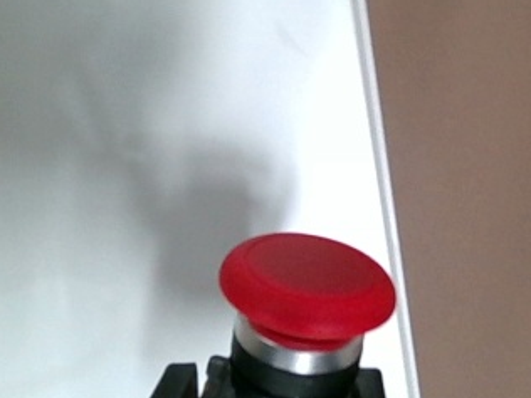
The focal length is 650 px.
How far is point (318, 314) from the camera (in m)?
0.13
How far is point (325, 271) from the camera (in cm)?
14.4
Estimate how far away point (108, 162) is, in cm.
22.5
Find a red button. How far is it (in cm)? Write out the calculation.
Pixel: (310, 293)
Opposite edges: (224, 292), (394, 292)
Apparent size = 394 - 224 = 170 px
Actual size ~ 3.7 cm
Depth = focal length * actual size / apparent size = 650 * 3.7 / 170 = 14.1 cm
